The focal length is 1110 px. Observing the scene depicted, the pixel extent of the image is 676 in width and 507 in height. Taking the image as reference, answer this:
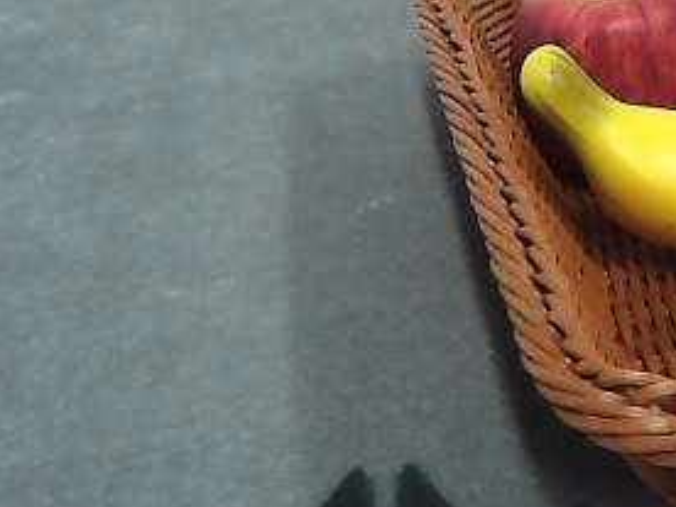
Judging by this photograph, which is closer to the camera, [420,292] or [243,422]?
[243,422]

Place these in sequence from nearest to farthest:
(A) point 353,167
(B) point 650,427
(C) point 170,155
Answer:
(B) point 650,427, (A) point 353,167, (C) point 170,155

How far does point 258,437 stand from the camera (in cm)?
31.0

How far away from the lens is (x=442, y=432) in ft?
0.989

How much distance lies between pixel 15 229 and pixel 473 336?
190 mm

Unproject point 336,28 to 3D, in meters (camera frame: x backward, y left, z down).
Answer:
(-0.553, 0.001, -0.113)

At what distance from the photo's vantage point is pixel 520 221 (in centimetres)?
27.1

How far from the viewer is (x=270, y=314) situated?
35.8 centimetres

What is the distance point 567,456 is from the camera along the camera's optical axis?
28.6 cm

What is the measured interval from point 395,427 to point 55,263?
0.157m

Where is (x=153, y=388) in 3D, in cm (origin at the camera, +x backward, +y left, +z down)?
(-33.5, 5.5, 4.0)

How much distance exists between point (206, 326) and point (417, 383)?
0.076m

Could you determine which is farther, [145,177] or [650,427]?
[145,177]

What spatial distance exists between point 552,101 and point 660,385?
10.8cm

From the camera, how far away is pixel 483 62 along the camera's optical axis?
14.66 inches

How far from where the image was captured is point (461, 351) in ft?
1.077

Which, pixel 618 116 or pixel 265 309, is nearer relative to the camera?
pixel 618 116

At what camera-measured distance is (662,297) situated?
31.9cm

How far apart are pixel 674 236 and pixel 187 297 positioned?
159 mm

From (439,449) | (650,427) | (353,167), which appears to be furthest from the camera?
(353,167)

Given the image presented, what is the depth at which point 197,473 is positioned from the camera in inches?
11.88

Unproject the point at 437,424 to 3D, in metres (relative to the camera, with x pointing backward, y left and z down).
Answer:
(-0.304, -0.027, 0.047)

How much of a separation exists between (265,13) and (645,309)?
0.328 metres
